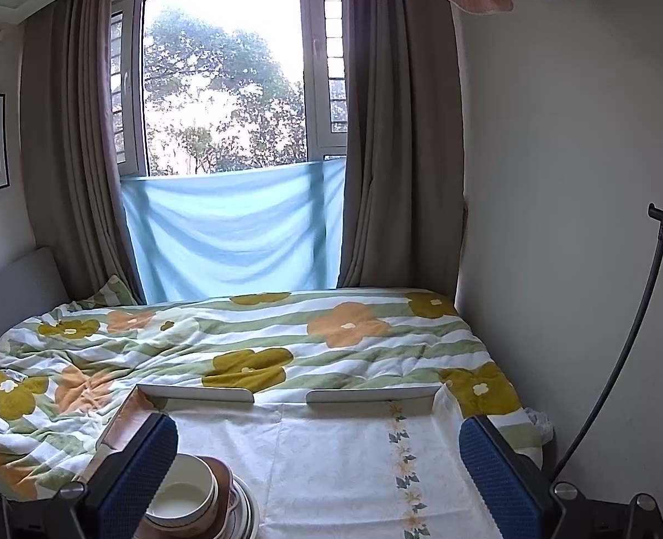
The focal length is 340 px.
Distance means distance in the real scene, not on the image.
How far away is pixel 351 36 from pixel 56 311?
5.958ft

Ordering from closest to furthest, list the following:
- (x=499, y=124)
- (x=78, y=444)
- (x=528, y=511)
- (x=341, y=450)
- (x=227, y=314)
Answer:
1. (x=528, y=511)
2. (x=341, y=450)
3. (x=78, y=444)
4. (x=499, y=124)
5. (x=227, y=314)

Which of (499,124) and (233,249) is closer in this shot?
(499,124)

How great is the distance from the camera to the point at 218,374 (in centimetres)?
94.4

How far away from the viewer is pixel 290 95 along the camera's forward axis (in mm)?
1560

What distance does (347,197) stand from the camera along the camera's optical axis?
59.15 inches

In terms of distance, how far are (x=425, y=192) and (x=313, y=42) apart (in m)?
0.938

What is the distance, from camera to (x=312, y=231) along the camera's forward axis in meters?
1.685

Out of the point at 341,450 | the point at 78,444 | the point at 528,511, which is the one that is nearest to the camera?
the point at 528,511

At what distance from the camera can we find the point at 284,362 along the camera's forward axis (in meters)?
1.008

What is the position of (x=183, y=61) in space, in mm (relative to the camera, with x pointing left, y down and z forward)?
(763, -1165, 1463)

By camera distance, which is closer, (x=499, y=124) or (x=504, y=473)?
(x=504, y=473)

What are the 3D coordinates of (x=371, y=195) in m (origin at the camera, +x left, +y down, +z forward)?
(-0.176, -0.325, 1.464)

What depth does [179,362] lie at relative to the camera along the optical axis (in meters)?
0.990

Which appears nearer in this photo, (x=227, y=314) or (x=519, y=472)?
(x=519, y=472)

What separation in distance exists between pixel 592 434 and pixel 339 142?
1.539 metres

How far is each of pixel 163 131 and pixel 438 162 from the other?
4.500ft

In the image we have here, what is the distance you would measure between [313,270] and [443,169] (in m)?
0.808

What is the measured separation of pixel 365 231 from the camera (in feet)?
5.000

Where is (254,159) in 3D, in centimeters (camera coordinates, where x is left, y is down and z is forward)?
(38.1, -56.4, 163.8)

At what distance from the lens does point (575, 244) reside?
0.701 m

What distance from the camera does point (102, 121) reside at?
1.367 metres

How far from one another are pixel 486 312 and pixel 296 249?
94.4cm
